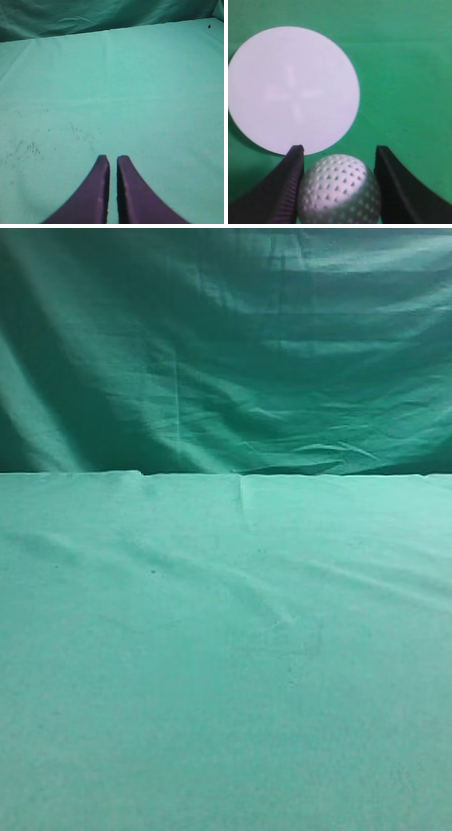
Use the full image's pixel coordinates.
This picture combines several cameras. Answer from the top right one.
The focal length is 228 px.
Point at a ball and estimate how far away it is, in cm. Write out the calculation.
Position in the image: (339, 189)
Edges: (299, 188), (378, 188)
Size in the image = 378 − 299 = 79 px
Physical size ≈ 3.3 cm
Distance from the camera = focal length × physical size / size in the image = 228 × 3.3 / 79 = 9.5 cm
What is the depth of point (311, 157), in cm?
22.5
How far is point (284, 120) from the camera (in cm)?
21.1
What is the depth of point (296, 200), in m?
0.094
